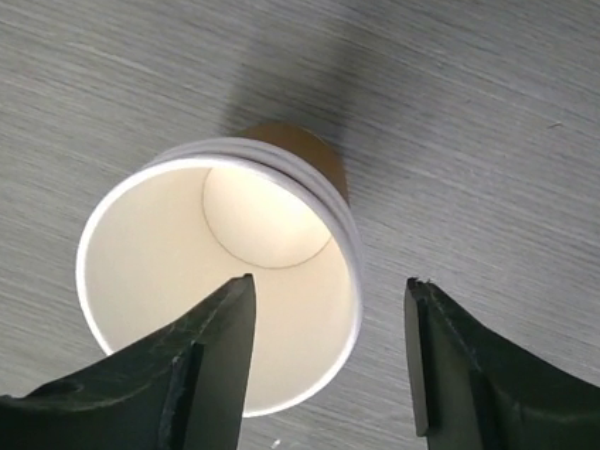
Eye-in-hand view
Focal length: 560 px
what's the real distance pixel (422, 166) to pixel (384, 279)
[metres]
0.064 metres
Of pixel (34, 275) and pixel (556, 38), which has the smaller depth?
pixel (556, 38)
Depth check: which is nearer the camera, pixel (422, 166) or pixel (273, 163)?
pixel (273, 163)
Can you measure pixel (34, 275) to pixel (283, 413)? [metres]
0.162 metres
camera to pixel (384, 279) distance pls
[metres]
0.287 metres
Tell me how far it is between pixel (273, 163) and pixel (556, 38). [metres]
0.153 metres
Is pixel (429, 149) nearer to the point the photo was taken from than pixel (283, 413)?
yes
